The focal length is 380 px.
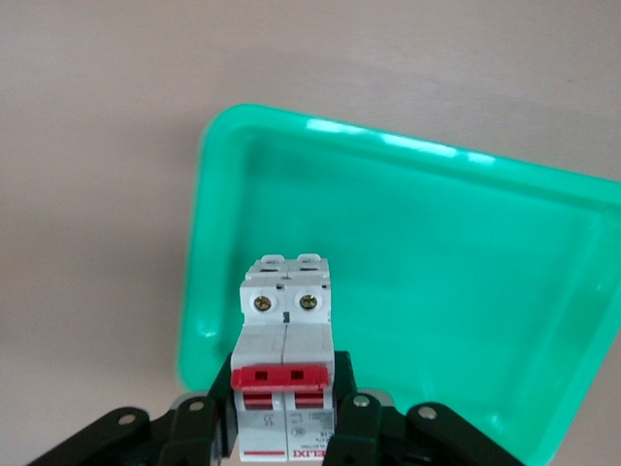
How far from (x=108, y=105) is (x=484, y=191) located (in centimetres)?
30.7

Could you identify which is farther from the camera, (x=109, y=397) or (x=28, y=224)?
(x=109, y=397)

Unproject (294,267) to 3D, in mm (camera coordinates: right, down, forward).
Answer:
(-8, 15, 170)

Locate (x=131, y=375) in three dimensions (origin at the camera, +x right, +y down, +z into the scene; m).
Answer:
(-0.183, 0.142, 0.375)

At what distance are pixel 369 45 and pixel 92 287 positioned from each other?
321 mm

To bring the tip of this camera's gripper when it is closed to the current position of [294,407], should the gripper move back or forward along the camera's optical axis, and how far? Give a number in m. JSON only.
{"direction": "back", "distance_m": 0.035}

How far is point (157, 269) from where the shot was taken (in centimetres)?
33.9

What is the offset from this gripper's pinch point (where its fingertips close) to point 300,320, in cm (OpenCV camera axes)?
(0.6, -2.6, -1.5)

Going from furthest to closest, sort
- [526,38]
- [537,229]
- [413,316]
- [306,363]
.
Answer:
1. [413,316]
2. [537,229]
3. [526,38]
4. [306,363]

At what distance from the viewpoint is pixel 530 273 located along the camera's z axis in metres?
0.303

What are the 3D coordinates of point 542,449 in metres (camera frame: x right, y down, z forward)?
(0.193, 0.180, 0.311)

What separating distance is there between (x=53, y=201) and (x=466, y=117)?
0.352 meters

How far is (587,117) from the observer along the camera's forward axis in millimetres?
269

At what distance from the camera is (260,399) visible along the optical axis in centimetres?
12.8

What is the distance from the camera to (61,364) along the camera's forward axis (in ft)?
1.248

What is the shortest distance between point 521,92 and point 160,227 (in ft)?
1.001

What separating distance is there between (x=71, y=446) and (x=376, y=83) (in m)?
0.269

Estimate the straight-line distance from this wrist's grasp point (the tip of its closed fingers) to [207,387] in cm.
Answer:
21.0

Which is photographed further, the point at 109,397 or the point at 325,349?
the point at 109,397

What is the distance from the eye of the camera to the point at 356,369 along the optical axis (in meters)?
0.345

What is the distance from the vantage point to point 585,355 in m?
0.288

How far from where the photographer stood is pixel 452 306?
318mm

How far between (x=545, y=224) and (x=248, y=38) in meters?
0.268

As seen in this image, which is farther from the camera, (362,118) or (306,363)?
(362,118)

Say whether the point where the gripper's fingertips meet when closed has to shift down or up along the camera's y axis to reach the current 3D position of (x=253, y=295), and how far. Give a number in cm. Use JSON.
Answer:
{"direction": "up", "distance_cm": 3.6}

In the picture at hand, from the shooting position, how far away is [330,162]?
0.296m

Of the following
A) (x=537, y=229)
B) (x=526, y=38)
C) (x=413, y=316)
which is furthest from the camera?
(x=413, y=316)
